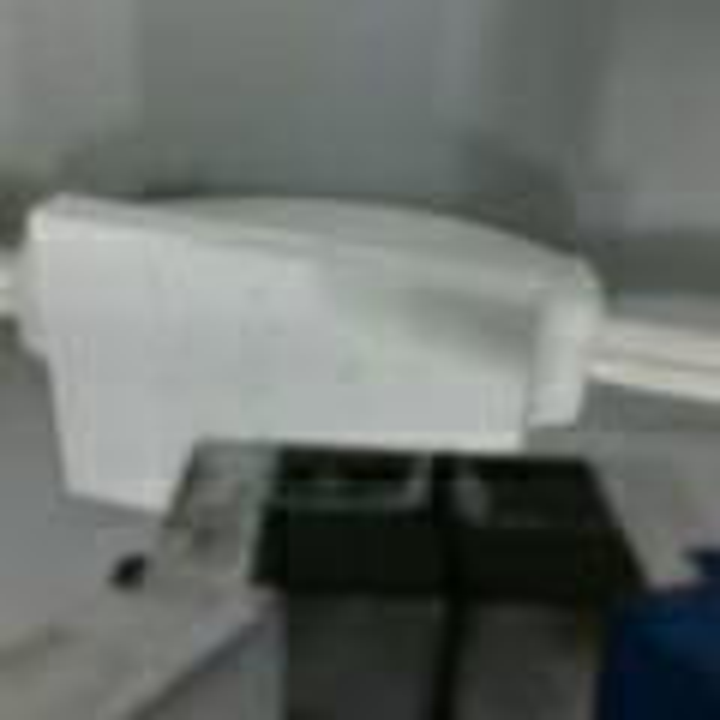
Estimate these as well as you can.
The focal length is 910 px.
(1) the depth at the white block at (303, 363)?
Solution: approximately 0.077 meters
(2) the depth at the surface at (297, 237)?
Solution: approximately 0.076 meters
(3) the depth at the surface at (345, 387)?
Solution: approximately 0.078 meters
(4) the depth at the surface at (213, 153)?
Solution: approximately 0.094 meters
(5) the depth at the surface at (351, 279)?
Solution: approximately 0.073 meters
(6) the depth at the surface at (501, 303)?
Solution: approximately 0.073 meters
